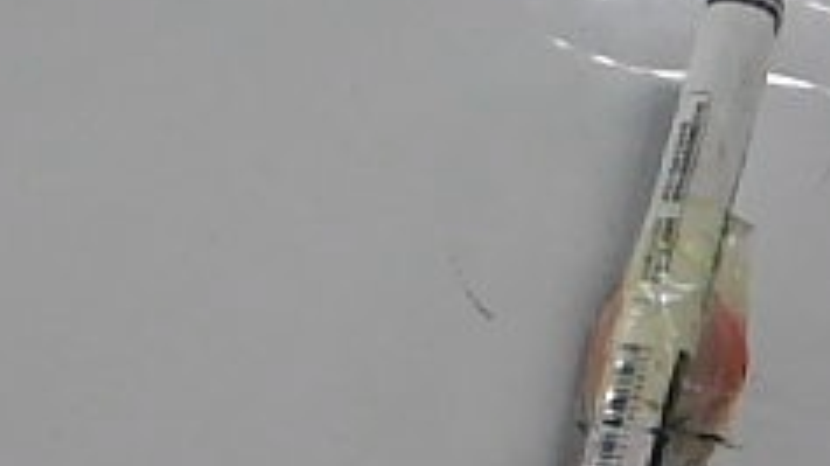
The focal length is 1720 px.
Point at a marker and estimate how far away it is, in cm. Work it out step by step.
Pixel: (653, 341)
Edge pixels: (616, 303), (704, 328)
Apparent span = √((704 - 616)² + (328 - 303)²) = 91 px
True span ≈ 1.7 cm
Depth = focal length × true span / apparent span = 1720 × 1.7 / 91 = 32.1 cm
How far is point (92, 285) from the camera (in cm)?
34.3
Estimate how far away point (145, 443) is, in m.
0.330
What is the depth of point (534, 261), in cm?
34.6
